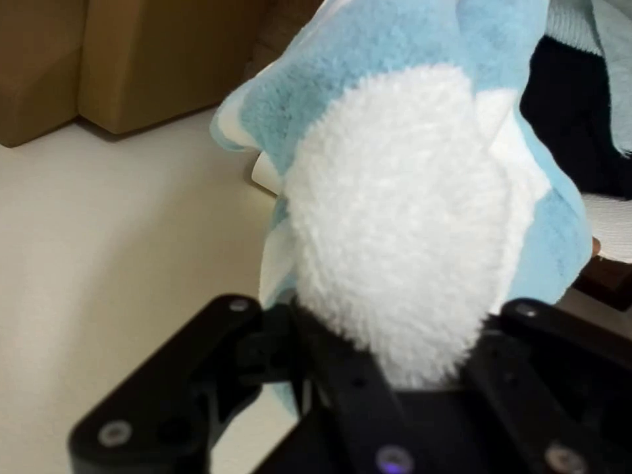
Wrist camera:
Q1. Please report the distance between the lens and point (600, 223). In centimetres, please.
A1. Looks like 66.3cm.

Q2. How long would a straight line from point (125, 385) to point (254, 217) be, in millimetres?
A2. My estimate is 960mm.

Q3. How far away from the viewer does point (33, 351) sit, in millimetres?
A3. It's 565mm away.

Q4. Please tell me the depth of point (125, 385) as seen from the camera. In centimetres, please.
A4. About 9.2cm from the camera.

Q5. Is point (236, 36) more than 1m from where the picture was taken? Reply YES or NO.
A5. YES

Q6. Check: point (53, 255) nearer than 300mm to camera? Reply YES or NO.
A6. NO

